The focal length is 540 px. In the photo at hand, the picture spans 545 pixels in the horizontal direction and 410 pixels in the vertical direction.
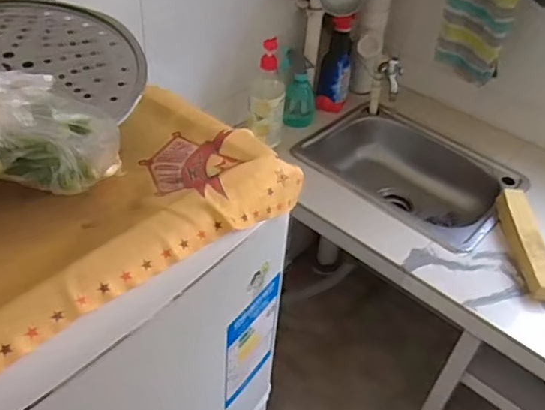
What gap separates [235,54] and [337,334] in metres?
1.116

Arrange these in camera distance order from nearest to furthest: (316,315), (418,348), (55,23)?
(55,23)
(418,348)
(316,315)

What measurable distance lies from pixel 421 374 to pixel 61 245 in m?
1.506

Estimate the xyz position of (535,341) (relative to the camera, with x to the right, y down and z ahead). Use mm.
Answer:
(447, 231, 912)

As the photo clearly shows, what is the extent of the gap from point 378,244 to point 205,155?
616 millimetres

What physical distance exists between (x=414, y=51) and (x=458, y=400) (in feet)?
3.266

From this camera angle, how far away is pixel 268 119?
1.183m

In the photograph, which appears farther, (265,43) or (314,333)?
(314,333)

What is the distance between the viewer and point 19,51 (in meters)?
0.485

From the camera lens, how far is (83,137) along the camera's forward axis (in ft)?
1.221

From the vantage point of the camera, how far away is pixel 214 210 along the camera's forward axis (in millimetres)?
444

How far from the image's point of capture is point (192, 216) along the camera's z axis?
433 millimetres

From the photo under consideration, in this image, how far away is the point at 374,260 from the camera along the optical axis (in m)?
1.058

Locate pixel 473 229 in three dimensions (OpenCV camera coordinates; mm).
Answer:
(417, 51, 1113)

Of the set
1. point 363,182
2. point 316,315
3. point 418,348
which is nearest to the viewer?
point 363,182

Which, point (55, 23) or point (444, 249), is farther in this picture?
point (444, 249)

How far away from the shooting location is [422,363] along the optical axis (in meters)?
1.685

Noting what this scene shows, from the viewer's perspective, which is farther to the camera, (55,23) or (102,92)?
(55,23)

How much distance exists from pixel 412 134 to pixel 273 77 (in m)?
0.425

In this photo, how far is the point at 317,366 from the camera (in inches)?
74.50

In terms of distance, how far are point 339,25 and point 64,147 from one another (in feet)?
3.444

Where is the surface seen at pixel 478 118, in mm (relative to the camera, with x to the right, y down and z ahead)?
(542, -228, 1410)

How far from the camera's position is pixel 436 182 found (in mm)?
1346
